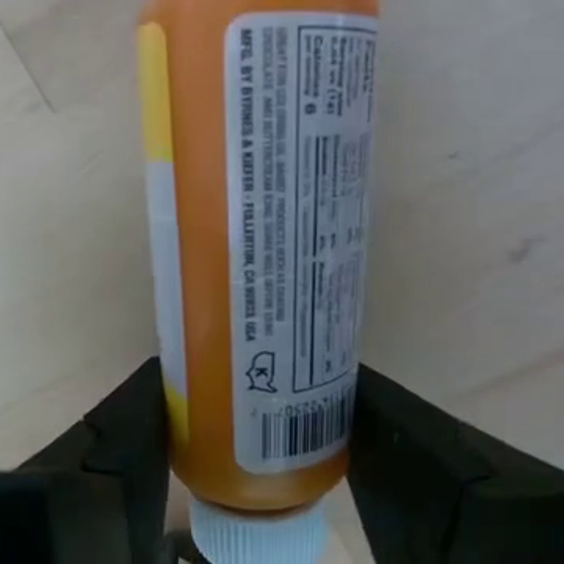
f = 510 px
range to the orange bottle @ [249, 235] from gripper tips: 0.052 meters
